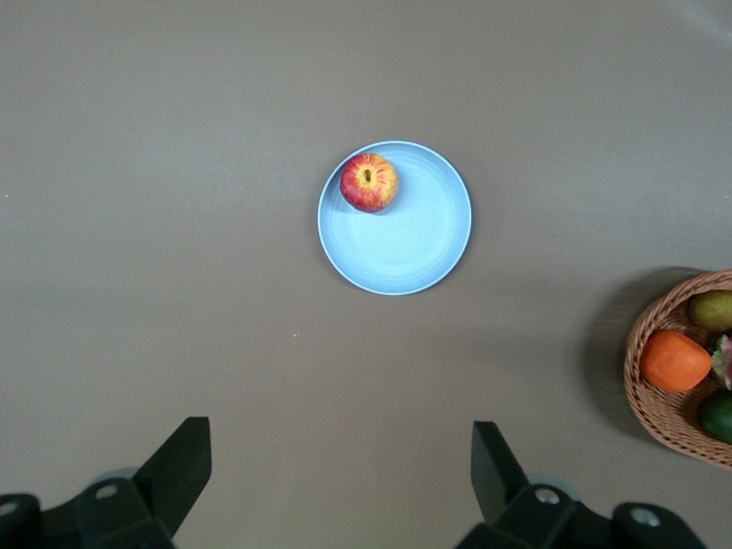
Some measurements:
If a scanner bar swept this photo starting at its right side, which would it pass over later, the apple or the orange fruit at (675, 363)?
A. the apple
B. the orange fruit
A

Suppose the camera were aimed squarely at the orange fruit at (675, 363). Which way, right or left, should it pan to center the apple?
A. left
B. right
A

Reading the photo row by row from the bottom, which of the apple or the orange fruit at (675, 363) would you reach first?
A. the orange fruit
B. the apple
A

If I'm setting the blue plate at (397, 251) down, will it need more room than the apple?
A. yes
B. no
A

